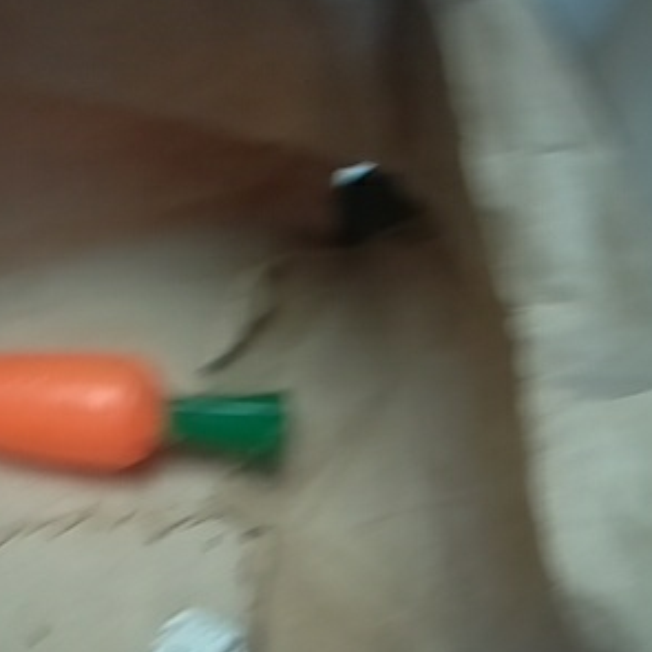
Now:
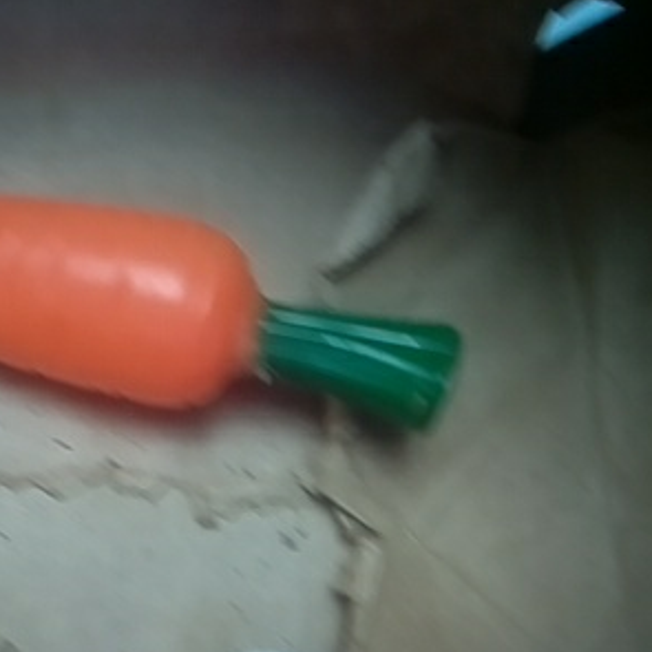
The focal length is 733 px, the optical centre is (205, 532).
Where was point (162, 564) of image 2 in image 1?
[130, 568]
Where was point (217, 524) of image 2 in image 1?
[161, 538]
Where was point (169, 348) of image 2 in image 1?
[107, 436]
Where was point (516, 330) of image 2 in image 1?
[349, 381]
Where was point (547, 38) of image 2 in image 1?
[337, 184]
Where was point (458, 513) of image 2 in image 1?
[323, 510]
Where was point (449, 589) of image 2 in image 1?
[323, 561]
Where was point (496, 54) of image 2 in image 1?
[309, 197]
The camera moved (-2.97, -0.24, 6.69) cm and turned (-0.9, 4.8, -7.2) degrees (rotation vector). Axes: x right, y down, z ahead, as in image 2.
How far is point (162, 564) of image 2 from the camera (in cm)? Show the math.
In image 1: (130, 568)
Lens distortion: small
With the camera's turn undone = (130, 568) rotated by (0.9, -4.8, 7.2) degrees = (64, 543)
Parallax in x = 64 - 162 = -98 px
Pixels from centre = 64 - 205 = -141 px
Depth = (focal length · move right - pixels from centre · move ahead) / parallax = (733 · (-2.97) - (-141) · 6.69) / (-98) = (-2177.01 - (-943.29)) / (-98) = -1233.72 / (-98) = 12.6 cm
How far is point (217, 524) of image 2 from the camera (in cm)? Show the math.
In image 1: (161, 538)
Lens distortion: small
With the camera's turn undone = (161, 538) rotated by (0.9, -4.8, 7.2) degrees = (99, 517)
Parallax in x = 99 - 217 = -118 px
Pixels from centre = 99 - 205 = -106 px
Depth = (focal length · move right - pixels from centre · move ahead) / parallax = (733 · (-2.97) - (-106) · 6.69) / (-118) = (-2177.01 - (-709.14)) / (-118) = -1467.87 / (-118) = 12.4 cm
